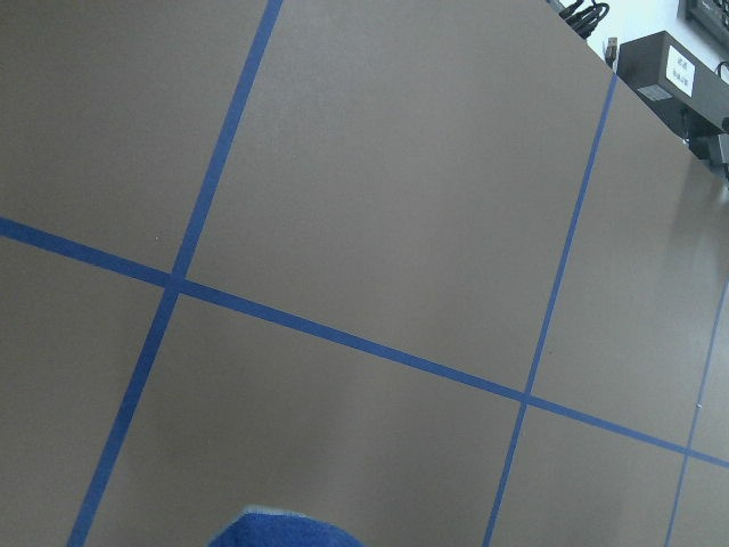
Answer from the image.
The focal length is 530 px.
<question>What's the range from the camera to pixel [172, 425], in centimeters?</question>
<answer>Roughly 36.7 centimeters</answer>
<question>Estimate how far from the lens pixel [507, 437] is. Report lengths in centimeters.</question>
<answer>Roughly 56.5 centimeters</answer>
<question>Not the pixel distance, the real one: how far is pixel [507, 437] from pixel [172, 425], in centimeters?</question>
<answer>Roughly 35.3 centimeters</answer>
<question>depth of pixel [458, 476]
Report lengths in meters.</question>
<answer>Roughly 0.527 meters</answer>
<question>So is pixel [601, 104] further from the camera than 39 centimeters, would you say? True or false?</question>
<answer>True</answer>
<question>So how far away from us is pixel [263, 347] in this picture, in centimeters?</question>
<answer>Roughly 40.2 centimeters</answer>
